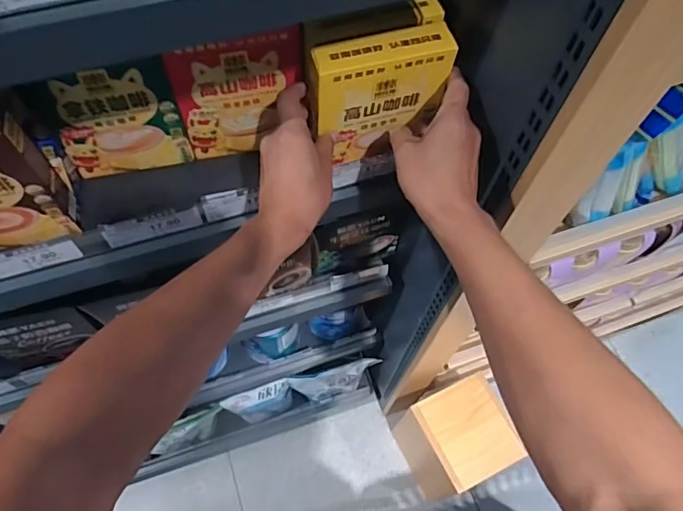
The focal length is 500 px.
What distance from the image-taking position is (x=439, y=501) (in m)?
1.325

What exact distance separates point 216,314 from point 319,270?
45.9 centimetres

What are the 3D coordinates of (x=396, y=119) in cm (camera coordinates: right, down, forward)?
(5.6, -13.9, 51.9)

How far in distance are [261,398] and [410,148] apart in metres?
0.879

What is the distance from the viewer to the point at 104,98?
47.7cm

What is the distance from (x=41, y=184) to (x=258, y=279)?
0.235m

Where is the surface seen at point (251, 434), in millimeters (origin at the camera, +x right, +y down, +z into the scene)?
(-240, 477, 1318)

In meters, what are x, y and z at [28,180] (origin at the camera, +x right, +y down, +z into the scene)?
(-0.285, -0.068, 0.445)

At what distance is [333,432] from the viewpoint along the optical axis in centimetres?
139.7

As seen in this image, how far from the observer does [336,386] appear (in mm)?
1235

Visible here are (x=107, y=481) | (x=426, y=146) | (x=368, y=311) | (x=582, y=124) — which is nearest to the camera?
(x=107, y=481)

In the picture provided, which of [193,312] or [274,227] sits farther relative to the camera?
[274,227]

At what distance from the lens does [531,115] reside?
0.425 meters

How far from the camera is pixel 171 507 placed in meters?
1.301

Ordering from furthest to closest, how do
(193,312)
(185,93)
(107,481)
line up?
(185,93)
(193,312)
(107,481)

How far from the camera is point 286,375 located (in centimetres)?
112.8

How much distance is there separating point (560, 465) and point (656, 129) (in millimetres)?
288

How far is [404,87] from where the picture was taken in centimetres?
47.8

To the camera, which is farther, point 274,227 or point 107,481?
point 274,227

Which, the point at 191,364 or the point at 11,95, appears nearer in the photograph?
the point at 191,364

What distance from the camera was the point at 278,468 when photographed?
1.359 meters

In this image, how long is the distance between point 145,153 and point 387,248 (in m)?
0.423

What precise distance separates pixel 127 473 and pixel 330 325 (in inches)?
30.19
